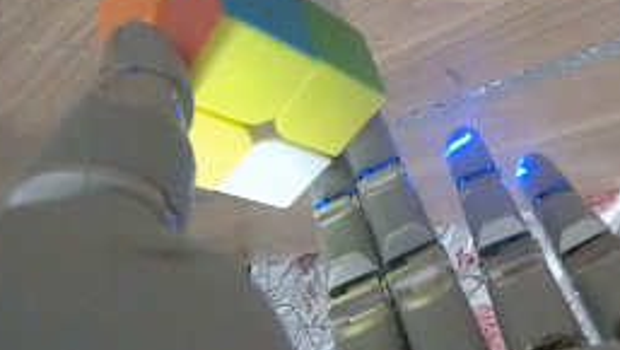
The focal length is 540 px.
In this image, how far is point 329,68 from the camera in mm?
132

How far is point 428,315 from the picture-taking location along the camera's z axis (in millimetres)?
113

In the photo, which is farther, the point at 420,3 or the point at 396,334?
the point at 420,3

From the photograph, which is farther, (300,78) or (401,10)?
(401,10)

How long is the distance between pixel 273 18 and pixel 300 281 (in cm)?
79.3

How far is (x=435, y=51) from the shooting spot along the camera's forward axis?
1.076ft

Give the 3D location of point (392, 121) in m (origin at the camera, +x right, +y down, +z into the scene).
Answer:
(0.064, -0.037, 0.419)

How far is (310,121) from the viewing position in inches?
5.59

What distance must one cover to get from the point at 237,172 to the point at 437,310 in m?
0.06

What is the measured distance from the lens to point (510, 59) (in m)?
0.33

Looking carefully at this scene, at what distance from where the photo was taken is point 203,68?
12.5 centimetres

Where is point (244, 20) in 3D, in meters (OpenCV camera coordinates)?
(-0.011, -0.028, 0.121)

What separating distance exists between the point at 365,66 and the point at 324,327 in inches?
28.46

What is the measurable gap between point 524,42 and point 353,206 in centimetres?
21.2

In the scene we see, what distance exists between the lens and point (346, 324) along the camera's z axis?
122 mm

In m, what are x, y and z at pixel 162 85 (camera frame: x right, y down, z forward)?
(-0.024, -0.014, 0.108)

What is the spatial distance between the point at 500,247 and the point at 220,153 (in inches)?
2.79

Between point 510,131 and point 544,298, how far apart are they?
0.34 metres

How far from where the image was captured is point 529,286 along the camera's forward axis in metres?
0.11

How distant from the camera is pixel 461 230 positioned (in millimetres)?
662
